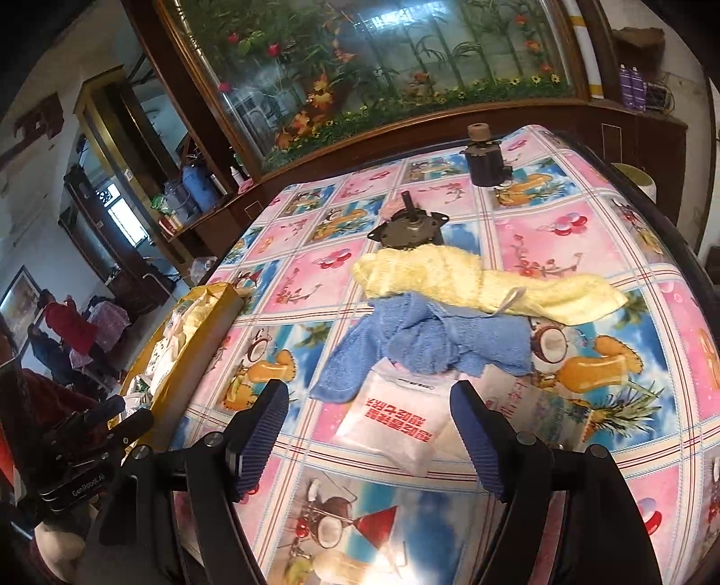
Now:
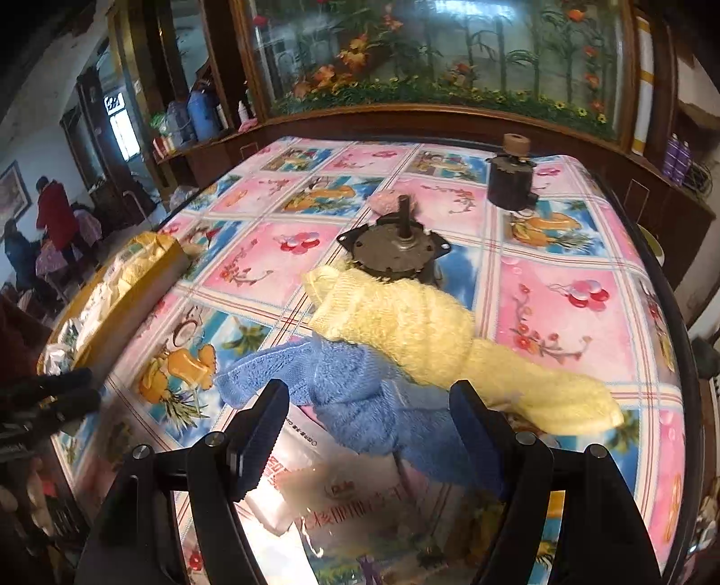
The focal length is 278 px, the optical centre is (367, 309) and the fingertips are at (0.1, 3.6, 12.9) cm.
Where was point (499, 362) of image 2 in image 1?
[509, 281]
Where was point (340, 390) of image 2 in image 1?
[401, 319]
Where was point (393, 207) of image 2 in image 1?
[400, 207]
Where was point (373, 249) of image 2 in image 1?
[395, 236]
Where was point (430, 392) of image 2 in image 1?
[465, 310]
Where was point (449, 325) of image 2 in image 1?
[462, 263]
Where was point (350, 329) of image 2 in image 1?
[395, 283]
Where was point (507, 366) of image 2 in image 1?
[516, 283]
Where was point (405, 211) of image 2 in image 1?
[409, 203]
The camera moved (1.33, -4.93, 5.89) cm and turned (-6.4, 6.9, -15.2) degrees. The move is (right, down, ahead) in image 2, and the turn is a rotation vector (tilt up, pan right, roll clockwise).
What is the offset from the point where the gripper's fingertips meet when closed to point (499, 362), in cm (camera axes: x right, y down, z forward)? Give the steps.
Same point in image 1: (509, 281)
Lens distortion: significant, but it mostly cancels in the depth
With the camera's turn undone = (509, 281) rotated by (6.4, -6.9, 15.2) degrees = (477, 284)
Disparity in y = 284 - 362 = -78 px
Pixels from centre = 284 - 309 = -25 px
Depth = (focal length * move down - pixels from centre * move ahead) / disparity = (278 * (-4.93) - (-25) * 5.89) / (-78) = (-1370.54 - (-147.25)) / (-78) = -1223.29 / (-78) = 15.7 cm
Right of the camera ~ 8.3 cm
Down from the camera ~ 3.3 cm
From the fingertips = (right, down, depth) - fingertips = (8.3, 3.3, 15.7) - (0.1, 3.6, 12.9) = (8.2, -0.3, 2.8) cm
Between the fingers? no
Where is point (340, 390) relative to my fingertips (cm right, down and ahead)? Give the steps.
Same point in image 1: (401, 319)
Lens distortion: small
With the camera's turn undone = (401, 319) rotated by (6.4, -6.9, 15.2) degrees = (368, 292)
Disparity in y = 292 - 390 = -98 px
Pixels from centre = 292 - 309 = -17 px
Depth = (focal length * move down - pixels from centre * move ahead) / disparity = (278 * (-4.93) - (-17) * 5.89) / (-98) = (-1370.54 - (-100.13)) / (-98) = -1270.41 / (-98) = 13.0 cm
Right of the camera = (x - centre x) * depth / focal length = (340 - 367) * 13.0 / 278 = -1.3 cm
Down from the camera = (y - centre y) * depth / focal length = (390 - 309) * 13.0 / 278 = 3.8 cm
From the fingertips = (right, down, depth) - fingertips = (-1.3, 3.8, 13.0) - (0.1, 3.6, 12.9) = (-1.4, 0.2, 0.1) cm
Between the fingers? yes
